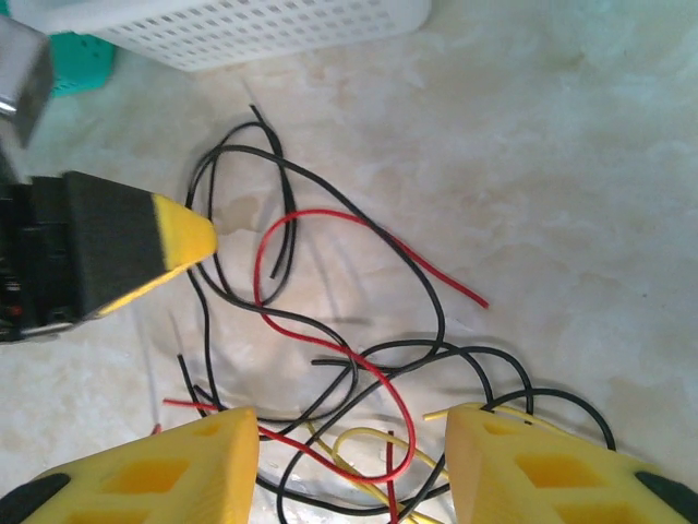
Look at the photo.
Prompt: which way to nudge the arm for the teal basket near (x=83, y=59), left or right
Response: left

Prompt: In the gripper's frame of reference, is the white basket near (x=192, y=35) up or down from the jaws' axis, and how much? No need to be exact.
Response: up by 9 centimeters

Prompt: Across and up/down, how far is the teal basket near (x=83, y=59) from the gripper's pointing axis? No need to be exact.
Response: left by 21 centimeters, up by 7 centimeters

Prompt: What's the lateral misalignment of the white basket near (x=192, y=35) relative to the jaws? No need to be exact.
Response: left by 9 centimeters

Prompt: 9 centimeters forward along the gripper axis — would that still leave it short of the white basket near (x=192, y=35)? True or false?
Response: true

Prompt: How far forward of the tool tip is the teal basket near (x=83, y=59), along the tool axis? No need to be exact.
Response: ~31 centimeters

